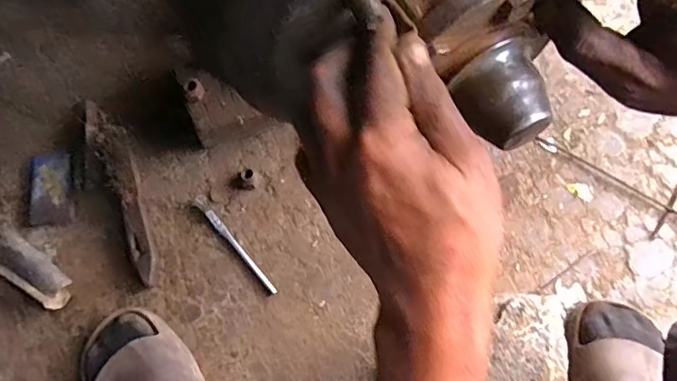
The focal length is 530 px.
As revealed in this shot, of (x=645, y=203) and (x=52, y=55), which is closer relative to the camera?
(x=645, y=203)

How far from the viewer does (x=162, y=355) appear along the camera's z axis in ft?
2.02

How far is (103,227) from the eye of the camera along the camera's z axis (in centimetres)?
70.1

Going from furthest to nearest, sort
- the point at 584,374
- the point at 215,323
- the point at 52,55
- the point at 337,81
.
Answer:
the point at 52,55, the point at 215,323, the point at 584,374, the point at 337,81

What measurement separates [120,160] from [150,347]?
0.814 feet

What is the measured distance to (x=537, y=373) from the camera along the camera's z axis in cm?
54.1

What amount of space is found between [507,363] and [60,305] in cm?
54.1

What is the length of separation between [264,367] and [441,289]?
1.548ft

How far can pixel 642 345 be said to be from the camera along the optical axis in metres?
0.59

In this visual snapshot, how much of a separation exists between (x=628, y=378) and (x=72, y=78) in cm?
81.5

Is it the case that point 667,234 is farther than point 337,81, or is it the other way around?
point 667,234

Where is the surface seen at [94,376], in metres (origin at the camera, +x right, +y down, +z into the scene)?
(-0.281, 0.214, 0.614)

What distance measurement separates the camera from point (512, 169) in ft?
2.40

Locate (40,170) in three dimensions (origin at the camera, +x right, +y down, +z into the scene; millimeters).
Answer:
(-408, -27, 729)

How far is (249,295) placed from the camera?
0.68 metres

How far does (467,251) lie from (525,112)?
0.307ft

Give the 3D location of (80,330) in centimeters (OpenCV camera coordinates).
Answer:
(-32.5, 17.6, 67.2)

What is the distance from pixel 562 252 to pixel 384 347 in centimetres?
50.6

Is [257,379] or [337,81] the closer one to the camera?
[337,81]

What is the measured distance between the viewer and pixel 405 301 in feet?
0.81

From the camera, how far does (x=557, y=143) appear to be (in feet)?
2.43

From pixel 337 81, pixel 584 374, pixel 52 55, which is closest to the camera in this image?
pixel 337 81

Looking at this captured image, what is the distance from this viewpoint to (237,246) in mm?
696
